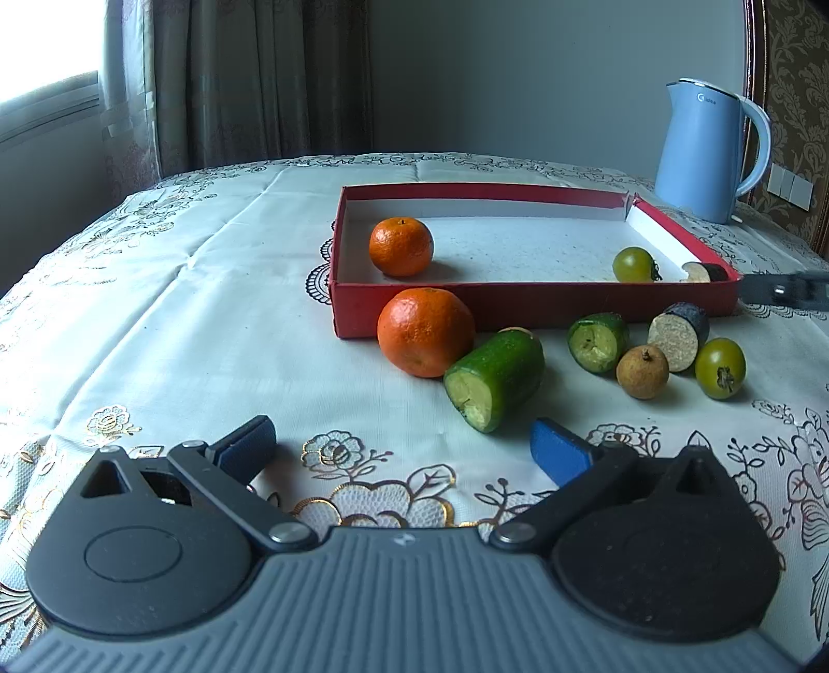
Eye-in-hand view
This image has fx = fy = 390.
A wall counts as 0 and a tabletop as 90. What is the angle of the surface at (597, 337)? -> 11°.
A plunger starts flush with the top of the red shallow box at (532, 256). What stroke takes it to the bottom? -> 0.032m.
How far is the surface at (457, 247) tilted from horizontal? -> 0°.
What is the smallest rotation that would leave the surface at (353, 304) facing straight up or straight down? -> 90°.
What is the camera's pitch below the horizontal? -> 37°.
